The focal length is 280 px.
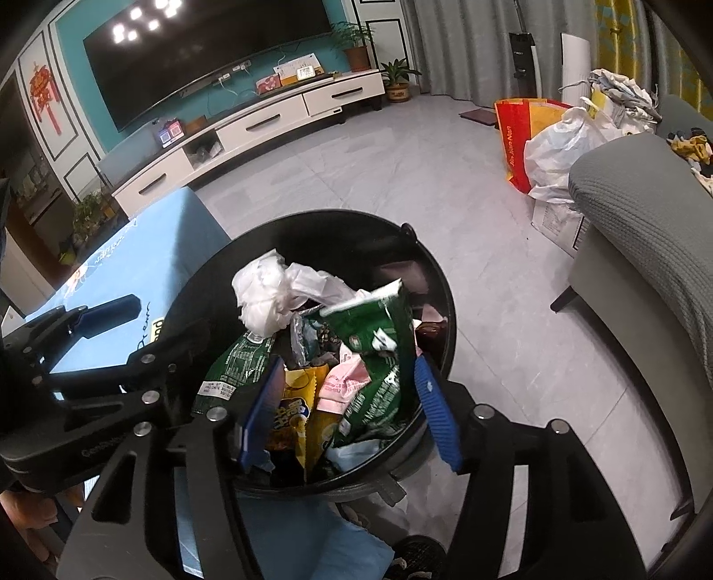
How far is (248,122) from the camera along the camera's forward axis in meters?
1.414

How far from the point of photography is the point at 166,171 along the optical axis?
1.343m

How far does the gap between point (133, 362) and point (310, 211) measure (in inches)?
7.55

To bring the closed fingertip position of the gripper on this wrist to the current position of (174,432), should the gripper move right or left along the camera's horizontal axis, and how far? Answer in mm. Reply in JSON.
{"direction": "left", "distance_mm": 59}

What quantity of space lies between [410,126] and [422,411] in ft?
5.607

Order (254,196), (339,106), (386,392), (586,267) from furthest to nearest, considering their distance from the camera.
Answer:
(339,106) > (254,196) > (586,267) > (386,392)

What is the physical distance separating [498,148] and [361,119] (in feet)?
3.297

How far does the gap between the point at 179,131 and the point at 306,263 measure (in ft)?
5.796

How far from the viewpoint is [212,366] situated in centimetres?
21.4

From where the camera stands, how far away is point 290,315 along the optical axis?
0.784ft

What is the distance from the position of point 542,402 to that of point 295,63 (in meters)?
2.266

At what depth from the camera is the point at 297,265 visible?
0.237 meters

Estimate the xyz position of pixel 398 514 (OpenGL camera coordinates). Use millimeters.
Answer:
(85, -421, -387)

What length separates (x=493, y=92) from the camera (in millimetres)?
1388

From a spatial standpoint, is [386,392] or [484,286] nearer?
[386,392]

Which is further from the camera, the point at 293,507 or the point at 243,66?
the point at 243,66

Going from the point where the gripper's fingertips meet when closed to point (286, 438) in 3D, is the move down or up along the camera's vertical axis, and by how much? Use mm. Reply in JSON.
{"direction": "down", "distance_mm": 96}

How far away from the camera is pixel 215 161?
1477 mm

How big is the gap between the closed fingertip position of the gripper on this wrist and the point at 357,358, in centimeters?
7.8

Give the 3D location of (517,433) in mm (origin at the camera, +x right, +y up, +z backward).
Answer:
(51, -44, -66)

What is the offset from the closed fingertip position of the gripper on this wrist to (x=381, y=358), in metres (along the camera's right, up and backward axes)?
(0.014, 0.000, -0.016)

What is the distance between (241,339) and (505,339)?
55.2 cm

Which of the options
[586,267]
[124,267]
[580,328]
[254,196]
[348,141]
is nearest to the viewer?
[124,267]

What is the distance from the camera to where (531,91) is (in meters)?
0.947

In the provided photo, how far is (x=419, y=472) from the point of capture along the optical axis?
0.432 m

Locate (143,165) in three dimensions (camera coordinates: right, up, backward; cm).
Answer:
(-135.2, 80.5, -125.7)

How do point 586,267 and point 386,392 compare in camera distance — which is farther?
point 586,267
